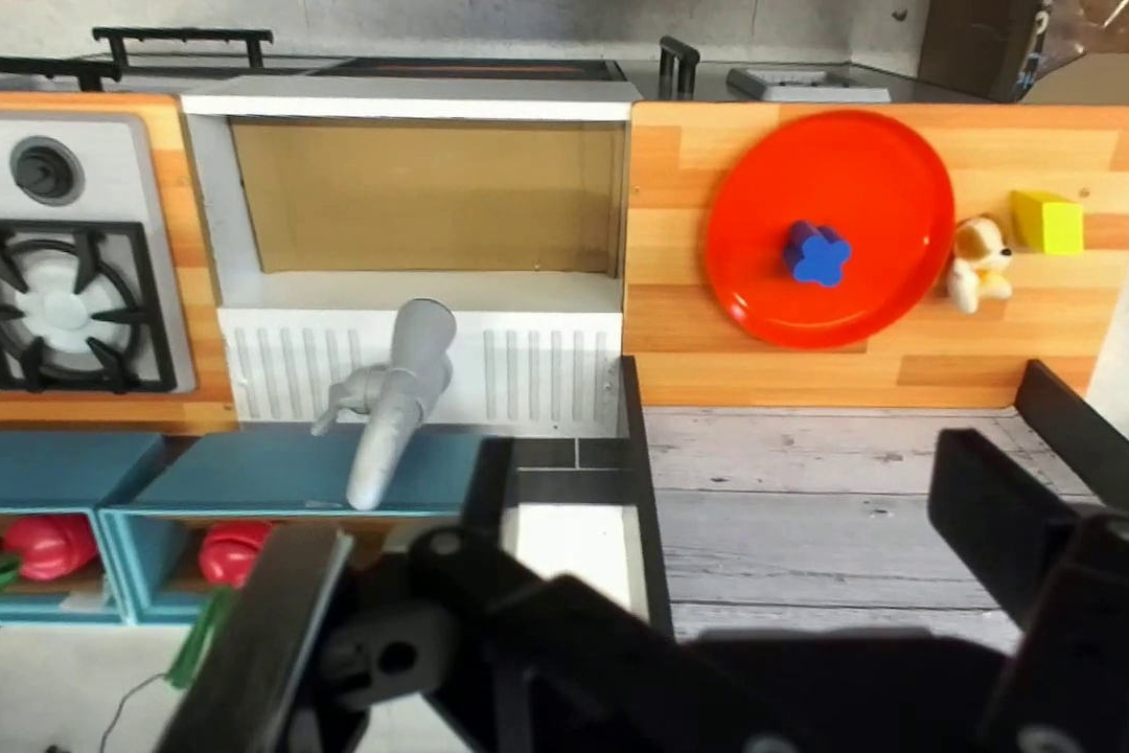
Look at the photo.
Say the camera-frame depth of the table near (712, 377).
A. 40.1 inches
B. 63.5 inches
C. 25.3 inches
C. 25.3 inches
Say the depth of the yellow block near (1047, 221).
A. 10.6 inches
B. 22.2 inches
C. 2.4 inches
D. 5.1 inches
B. 22.2 inches
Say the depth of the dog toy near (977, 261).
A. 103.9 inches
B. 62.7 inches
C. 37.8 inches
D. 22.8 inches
D. 22.8 inches
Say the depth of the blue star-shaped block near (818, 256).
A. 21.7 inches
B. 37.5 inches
A. 21.7 inches
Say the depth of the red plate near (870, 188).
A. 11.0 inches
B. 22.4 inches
B. 22.4 inches
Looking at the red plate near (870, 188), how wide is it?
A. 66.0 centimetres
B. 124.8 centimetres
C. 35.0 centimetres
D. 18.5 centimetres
D. 18.5 centimetres
